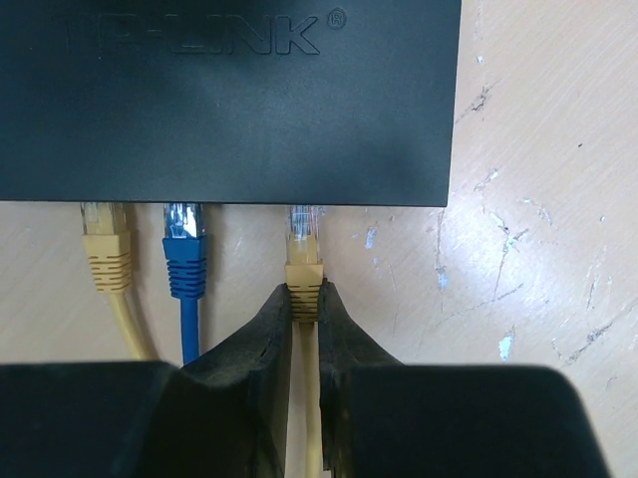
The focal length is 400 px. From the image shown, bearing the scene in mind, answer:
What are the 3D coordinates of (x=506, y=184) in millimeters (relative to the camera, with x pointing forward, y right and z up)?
(145, 69, 21)

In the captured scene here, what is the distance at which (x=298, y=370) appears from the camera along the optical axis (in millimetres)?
92

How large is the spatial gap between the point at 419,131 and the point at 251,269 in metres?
0.08

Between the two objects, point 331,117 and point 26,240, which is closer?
point 331,117

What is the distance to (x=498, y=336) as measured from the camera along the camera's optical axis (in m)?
0.16

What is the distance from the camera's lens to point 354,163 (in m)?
0.12

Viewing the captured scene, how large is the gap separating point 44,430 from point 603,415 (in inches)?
7.86

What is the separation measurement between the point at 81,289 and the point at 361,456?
16.0cm

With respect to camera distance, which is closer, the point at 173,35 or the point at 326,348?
the point at 326,348

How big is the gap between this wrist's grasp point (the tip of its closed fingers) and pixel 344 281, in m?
0.01

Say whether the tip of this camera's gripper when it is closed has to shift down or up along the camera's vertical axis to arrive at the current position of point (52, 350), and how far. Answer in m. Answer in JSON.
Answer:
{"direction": "down", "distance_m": 0.025}

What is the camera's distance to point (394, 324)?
156mm

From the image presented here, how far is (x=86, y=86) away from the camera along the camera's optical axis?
0.11 meters

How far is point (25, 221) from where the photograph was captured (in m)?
0.15

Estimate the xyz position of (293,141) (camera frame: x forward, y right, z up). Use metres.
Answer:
(0.117, -0.008, 0.030)

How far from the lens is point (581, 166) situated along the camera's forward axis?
0.14 meters

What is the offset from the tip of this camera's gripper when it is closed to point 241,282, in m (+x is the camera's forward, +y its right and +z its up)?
(0.005, -0.026, 0.003)

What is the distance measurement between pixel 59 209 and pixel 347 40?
4.85 inches

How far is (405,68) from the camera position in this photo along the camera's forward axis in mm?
115

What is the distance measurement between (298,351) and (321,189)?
4.8 centimetres

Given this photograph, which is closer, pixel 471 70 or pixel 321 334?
pixel 321 334

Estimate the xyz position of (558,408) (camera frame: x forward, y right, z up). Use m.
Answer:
(0.032, 0.020, -0.014)

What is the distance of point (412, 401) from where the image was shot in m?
0.03

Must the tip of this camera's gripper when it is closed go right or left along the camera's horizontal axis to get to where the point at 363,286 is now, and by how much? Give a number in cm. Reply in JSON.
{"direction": "right", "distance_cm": 2.2}

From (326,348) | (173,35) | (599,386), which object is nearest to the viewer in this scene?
(326,348)

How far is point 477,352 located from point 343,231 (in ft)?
0.24

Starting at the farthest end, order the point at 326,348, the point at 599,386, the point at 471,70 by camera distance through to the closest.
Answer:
the point at 599,386 → the point at 471,70 → the point at 326,348
